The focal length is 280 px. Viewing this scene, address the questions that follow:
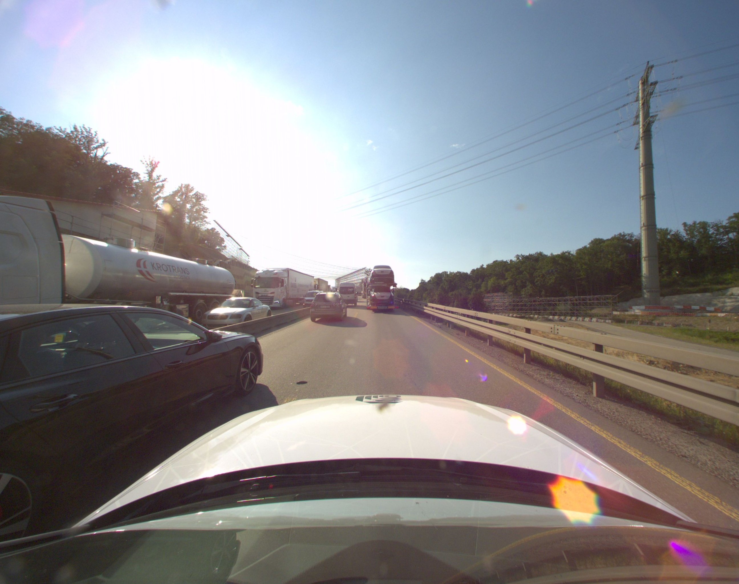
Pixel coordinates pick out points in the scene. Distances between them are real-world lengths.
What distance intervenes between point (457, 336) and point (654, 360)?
35.4 meters

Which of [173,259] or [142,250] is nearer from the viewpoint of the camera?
[142,250]

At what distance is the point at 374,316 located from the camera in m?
17.9

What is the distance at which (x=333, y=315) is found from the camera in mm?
14644

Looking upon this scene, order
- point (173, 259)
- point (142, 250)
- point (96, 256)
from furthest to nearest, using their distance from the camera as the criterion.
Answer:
point (173, 259) > point (142, 250) > point (96, 256)

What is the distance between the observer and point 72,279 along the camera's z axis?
8.30 m

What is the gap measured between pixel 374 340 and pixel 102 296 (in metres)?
9.21

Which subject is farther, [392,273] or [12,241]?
[392,273]

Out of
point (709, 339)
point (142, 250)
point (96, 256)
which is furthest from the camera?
point (709, 339)

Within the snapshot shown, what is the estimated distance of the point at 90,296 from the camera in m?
8.85

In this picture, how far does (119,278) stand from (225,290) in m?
7.16

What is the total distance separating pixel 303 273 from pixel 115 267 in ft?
82.7

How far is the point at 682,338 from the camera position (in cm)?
5226

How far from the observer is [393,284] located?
24.5m

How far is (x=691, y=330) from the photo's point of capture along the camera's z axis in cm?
7128

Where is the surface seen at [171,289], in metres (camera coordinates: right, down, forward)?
(-8.80, -0.05, 11.98)

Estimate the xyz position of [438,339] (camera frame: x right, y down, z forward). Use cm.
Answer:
(211, 158, 908)

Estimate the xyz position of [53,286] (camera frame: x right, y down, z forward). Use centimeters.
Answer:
(-844, -10, 726)

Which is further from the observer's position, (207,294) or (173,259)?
(207,294)

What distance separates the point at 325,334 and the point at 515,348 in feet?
20.4

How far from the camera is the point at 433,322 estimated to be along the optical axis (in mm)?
14254

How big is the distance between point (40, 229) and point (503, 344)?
42.6 feet

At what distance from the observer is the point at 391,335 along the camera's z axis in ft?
32.8
